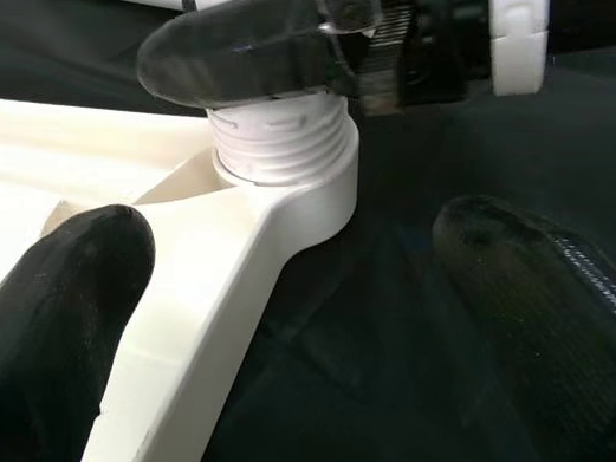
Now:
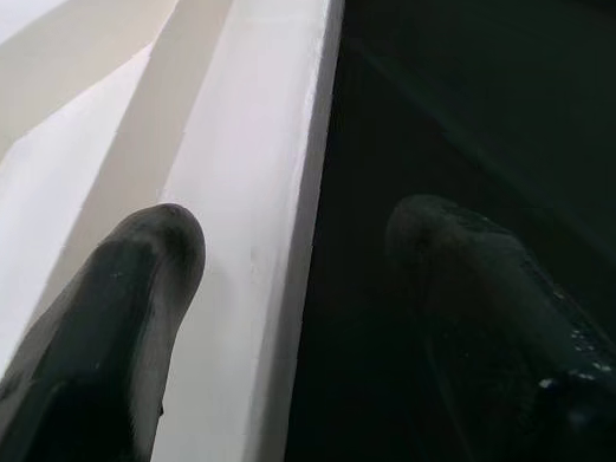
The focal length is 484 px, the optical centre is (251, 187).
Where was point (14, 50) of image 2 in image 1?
out of view
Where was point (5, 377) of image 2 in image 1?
on the gripper
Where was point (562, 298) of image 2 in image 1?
on the gripper
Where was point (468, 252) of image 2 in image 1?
on the gripper
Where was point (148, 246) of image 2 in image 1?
on the gripper
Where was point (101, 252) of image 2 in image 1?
on the gripper
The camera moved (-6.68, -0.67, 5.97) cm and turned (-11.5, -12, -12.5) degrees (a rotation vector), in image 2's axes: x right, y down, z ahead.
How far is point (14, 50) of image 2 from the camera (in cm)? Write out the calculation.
Match in image 1: out of view, so can't triangulate
Depth by eye ≈ 18.0 cm
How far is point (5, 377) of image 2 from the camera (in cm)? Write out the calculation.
Match in image 1: it moves with the camera, so can't triangulate
Depth by eye ≈ 5.9 cm
